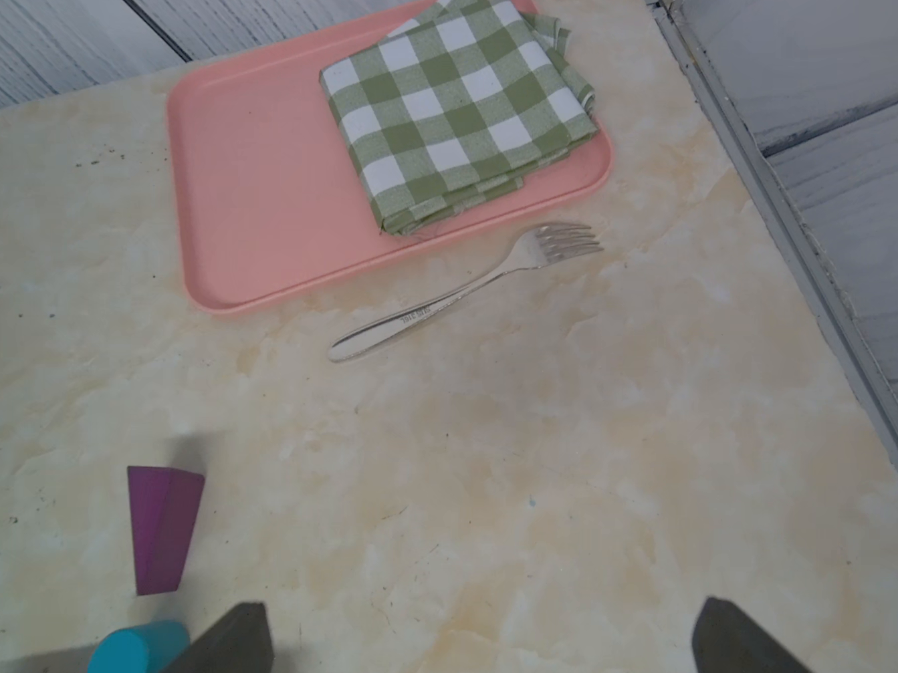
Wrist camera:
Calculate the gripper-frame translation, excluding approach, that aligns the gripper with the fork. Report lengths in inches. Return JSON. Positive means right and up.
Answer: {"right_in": 1.6, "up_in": 0.7}
